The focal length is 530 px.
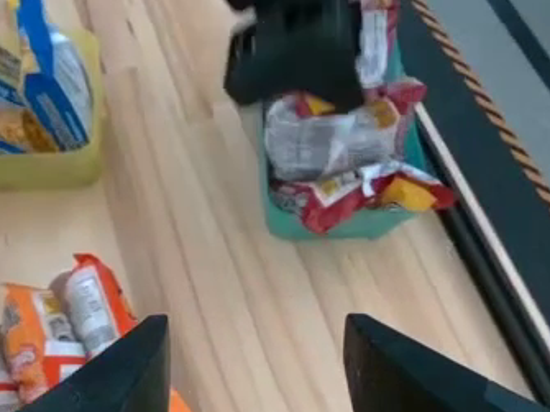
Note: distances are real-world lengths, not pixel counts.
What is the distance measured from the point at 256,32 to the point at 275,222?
0.678 ft

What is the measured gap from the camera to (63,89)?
0.36 meters

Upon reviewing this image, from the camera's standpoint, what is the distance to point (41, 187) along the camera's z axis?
455 mm

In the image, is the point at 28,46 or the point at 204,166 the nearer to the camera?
the point at 28,46

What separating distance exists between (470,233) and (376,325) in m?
0.40

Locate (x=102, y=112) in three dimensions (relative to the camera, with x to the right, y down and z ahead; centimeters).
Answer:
(-16.5, -8.9, 50.1)

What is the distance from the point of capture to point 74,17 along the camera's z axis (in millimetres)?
550

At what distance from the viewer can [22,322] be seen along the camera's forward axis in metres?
0.28

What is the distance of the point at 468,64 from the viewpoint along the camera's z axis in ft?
5.55

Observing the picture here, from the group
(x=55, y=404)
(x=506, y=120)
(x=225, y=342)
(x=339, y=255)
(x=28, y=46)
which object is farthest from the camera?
(x=506, y=120)

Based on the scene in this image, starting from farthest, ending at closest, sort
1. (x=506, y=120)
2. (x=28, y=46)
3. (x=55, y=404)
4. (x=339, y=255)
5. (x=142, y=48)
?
(x=506, y=120)
(x=142, y=48)
(x=339, y=255)
(x=28, y=46)
(x=55, y=404)

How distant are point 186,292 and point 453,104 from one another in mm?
1314

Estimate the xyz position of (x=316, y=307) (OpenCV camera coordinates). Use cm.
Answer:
(3.3, 8.4, 44.2)

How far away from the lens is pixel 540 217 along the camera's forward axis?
143.3 cm

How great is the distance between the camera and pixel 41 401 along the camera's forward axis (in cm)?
6.4

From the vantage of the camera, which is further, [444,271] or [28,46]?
[444,271]

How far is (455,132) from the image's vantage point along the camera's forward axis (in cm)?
152.1

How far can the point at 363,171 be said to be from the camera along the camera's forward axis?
37.8 cm

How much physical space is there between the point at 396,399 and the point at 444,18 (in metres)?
1.86

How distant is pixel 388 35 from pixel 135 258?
27.3 centimetres

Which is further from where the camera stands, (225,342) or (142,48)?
(142,48)

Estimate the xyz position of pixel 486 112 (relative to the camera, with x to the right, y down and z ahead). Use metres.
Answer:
(0.579, -0.255, 1.570)

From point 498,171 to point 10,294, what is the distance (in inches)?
55.52
